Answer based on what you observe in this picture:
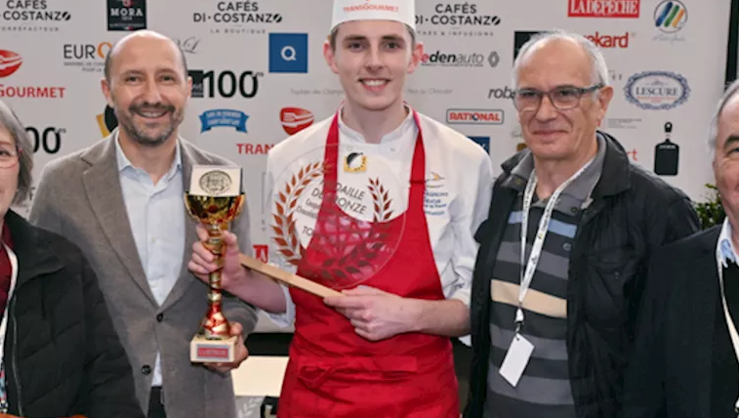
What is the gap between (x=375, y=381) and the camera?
2209 millimetres

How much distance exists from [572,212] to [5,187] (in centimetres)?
116

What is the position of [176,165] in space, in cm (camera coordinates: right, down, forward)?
(-47, -10, 231)

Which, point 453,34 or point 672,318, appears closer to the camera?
point 672,318

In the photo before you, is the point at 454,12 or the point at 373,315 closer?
the point at 373,315

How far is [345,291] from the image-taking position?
2159mm

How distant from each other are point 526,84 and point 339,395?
818mm

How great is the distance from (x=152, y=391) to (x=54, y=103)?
4286 millimetres

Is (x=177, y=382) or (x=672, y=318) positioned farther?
(x=177, y=382)

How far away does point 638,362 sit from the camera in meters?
1.84

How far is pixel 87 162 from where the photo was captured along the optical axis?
7.40ft

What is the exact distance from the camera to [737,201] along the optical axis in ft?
5.62

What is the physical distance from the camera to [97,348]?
6.54 ft

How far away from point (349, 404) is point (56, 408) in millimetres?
662

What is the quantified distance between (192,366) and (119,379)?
0.80 feet

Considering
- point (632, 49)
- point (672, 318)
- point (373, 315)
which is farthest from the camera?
point (632, 49)

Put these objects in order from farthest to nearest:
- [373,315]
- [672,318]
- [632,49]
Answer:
[632,49], [373,315], [672,318]

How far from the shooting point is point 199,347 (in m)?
2.07

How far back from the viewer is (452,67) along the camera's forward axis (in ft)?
19.9

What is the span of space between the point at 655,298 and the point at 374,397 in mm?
703

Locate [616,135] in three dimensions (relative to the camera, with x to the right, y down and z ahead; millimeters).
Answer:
(1542, -458, 6042)

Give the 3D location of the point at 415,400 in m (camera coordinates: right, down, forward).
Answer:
(0.11, 0.45, 2.22)

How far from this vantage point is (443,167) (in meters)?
2.27
